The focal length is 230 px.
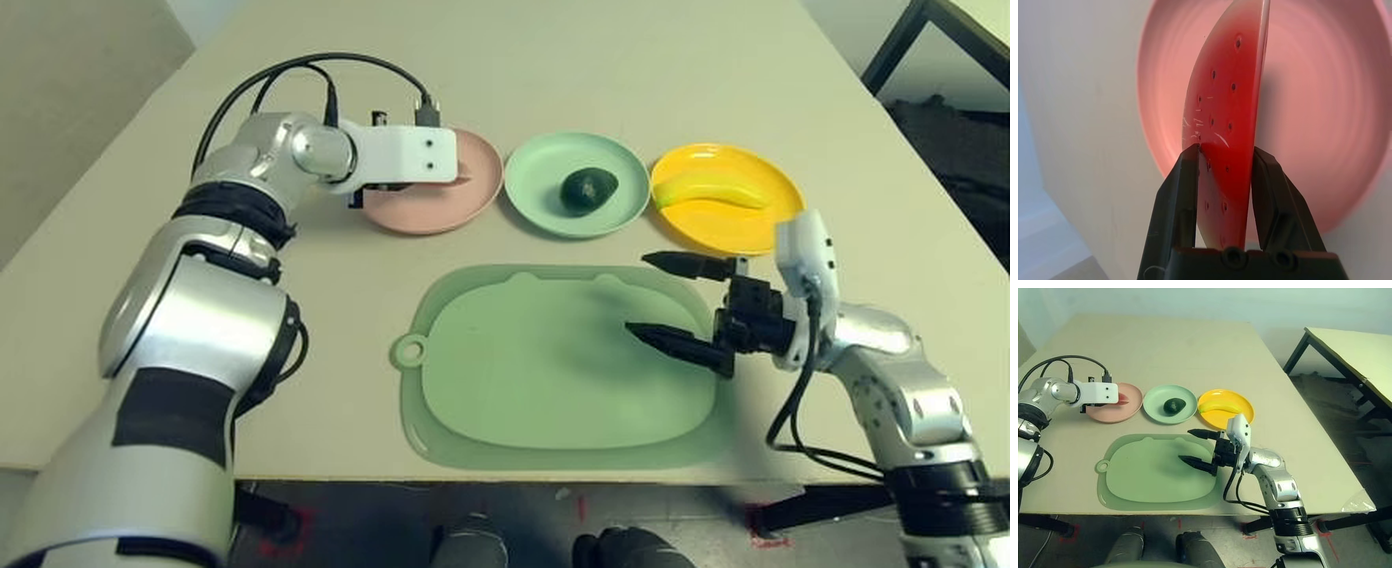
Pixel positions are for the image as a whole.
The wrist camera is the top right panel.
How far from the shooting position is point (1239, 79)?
0.306 feet

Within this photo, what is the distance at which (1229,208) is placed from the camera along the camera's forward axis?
0.108 m

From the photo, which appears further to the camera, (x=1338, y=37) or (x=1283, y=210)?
(x=1338, y=37)

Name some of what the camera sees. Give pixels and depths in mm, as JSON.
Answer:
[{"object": "watermelon wedge", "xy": [1228, 117], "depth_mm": 103}]

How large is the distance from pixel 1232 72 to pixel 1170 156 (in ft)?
0.493

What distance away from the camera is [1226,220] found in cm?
11.2

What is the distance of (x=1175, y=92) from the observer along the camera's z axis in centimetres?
21.4

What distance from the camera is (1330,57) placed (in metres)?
0.126

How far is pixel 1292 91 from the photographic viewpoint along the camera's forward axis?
14.4 centimetres

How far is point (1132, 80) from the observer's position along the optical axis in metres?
0.245

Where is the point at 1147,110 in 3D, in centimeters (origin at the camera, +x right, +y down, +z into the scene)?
(-5.7, -3.1, 23.1)

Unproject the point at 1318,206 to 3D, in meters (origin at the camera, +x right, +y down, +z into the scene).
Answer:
(0.071, 0.041, 0.143)

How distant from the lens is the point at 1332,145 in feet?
0.440

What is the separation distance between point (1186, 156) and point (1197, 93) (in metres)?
0.043

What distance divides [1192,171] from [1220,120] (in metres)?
0.028

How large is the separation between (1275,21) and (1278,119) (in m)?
0.061

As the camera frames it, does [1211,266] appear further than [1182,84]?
No
